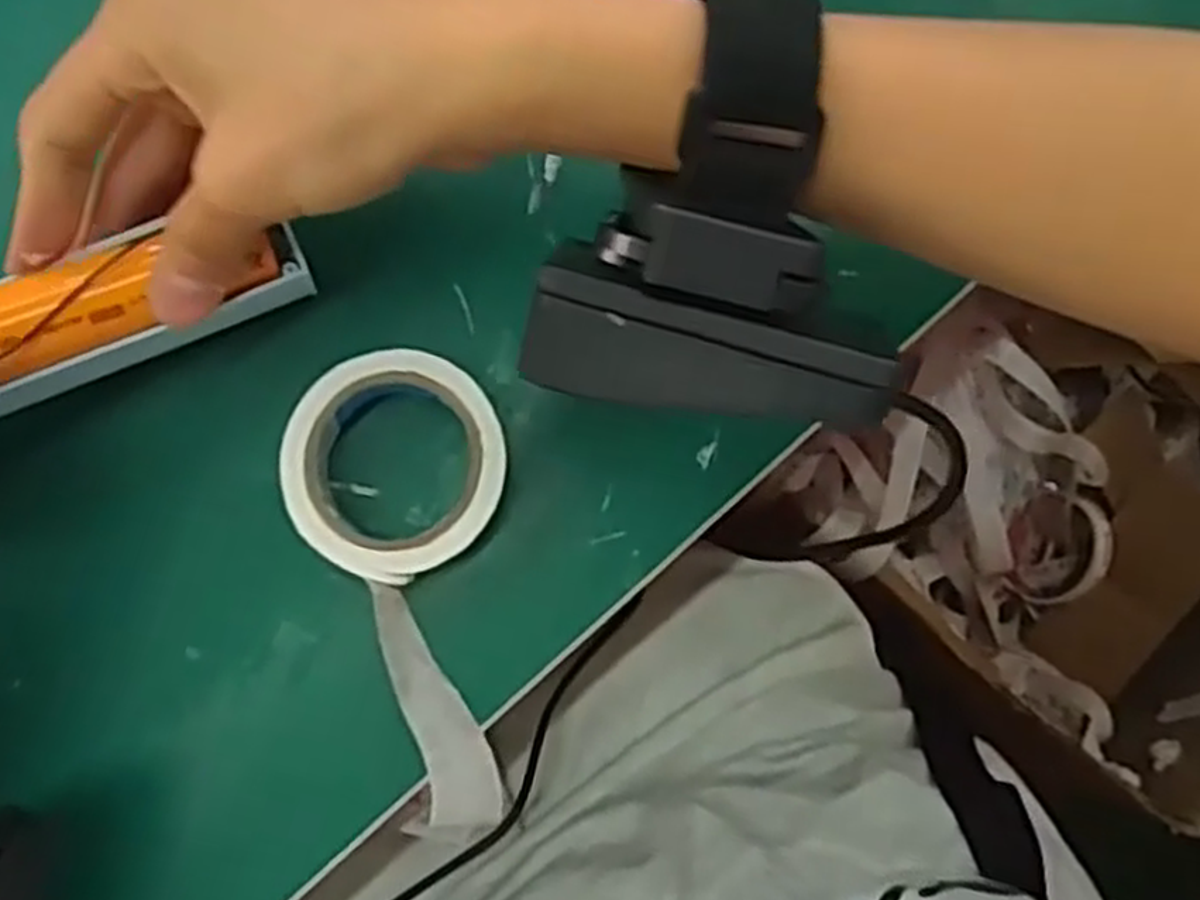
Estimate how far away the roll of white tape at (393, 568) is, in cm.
25.8
